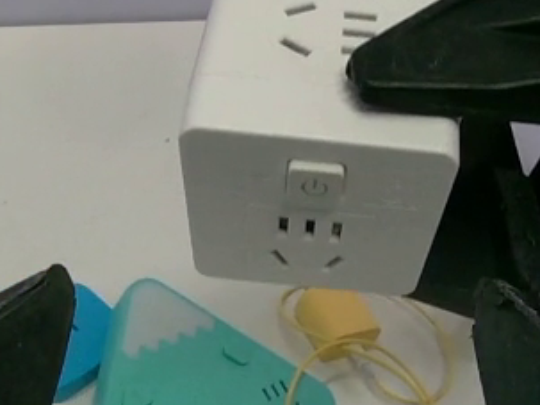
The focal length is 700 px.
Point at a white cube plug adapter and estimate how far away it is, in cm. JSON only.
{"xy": [314, 190], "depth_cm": 15.1}
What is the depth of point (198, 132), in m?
0.143
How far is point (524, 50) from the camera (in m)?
0.153
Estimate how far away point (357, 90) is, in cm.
14.9
